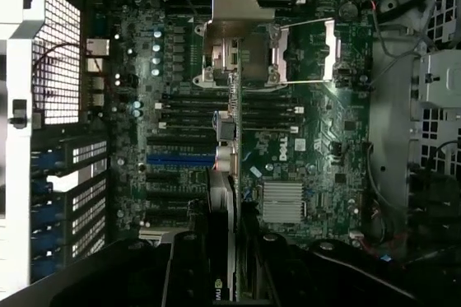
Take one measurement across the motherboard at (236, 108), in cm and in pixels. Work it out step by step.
True size ≈ 29.8 cm
Edge pixels: (92, 104), (368, 112)
Size in pixels = √((368 - 92)² + (112 - 104)²) = 276 px
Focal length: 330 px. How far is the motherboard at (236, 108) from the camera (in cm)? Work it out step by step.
Depth = focal length × true size / size in pixels = 330 × 29.8 / 276 = 35.6 cm
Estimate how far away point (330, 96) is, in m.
0.352
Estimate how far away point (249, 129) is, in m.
0.352
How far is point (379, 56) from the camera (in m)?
0.355
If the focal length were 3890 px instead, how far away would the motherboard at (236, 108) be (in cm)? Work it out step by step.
Depth = focal length × true size / size in pixels = 3890 × 29.8 / 276 = 420.0 cm
